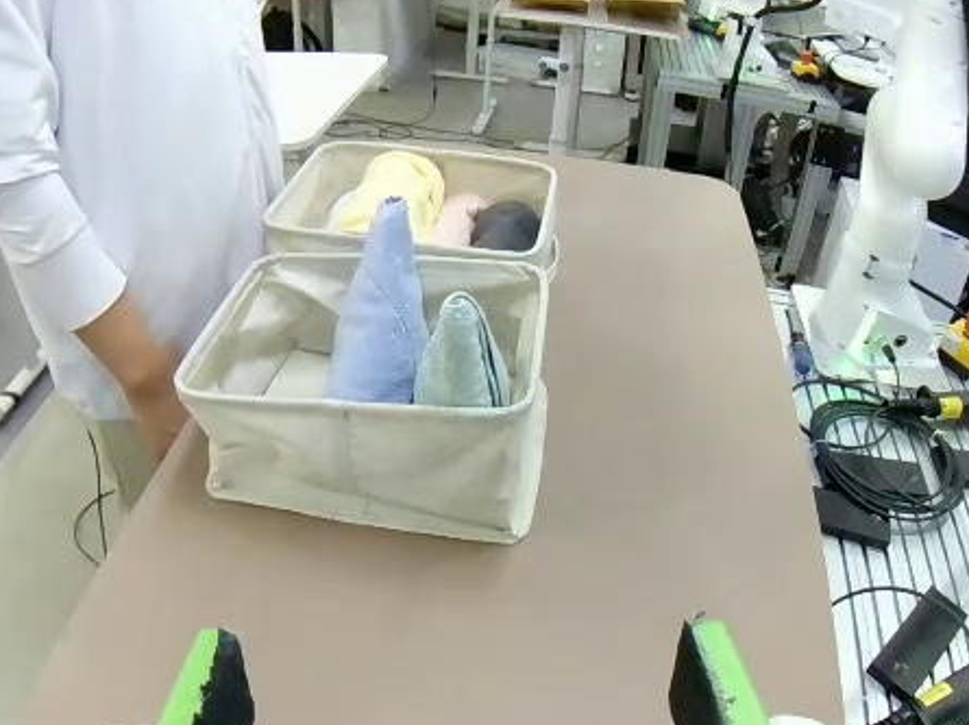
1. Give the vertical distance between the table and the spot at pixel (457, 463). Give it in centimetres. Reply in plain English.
It's 8.6 centimetres up.
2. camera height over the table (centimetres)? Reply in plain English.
It's 49.5 centimetres up.
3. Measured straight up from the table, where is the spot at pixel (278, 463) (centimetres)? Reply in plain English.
It's 5.7 centimetres up.
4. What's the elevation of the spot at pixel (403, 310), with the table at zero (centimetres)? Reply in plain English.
Its height is 13.3 centimetres.
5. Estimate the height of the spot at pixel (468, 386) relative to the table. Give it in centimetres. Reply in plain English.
Its height is 14.9 centimetres.
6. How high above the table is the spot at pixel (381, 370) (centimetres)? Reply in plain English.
It's 10.5 centimetres up.
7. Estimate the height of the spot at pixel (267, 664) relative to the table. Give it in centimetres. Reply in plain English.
It's 0.0 centimetres up.
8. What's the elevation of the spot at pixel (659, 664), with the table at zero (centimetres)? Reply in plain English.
It's 0.0 centimetres up.
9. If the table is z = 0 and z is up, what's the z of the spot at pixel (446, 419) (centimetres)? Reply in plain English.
It's 13.0 centimetres up.
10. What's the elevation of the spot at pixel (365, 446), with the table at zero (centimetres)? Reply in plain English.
Its height is 9.2 centimetres.
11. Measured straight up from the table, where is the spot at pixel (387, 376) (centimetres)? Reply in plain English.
It's 10.1 centimetres up.
